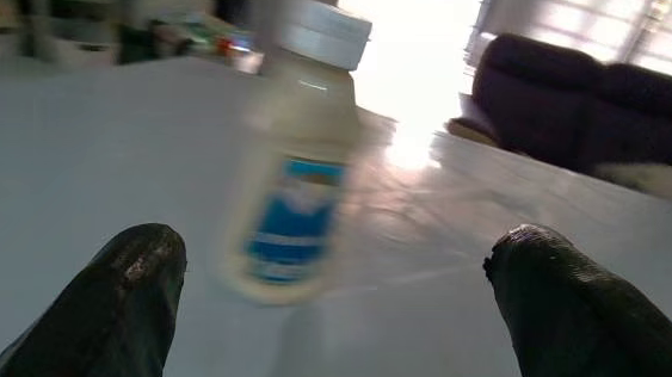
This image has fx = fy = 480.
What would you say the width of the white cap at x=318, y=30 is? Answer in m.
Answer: 0.020 m
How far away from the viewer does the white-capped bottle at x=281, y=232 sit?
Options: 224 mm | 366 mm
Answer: 224 mm
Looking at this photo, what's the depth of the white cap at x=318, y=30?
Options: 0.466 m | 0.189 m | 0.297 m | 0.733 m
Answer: 0.189 m
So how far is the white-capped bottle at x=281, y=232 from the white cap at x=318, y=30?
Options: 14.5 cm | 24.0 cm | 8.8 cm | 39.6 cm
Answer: 8.8 cm
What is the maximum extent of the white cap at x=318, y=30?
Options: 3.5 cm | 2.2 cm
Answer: 3.5 cm
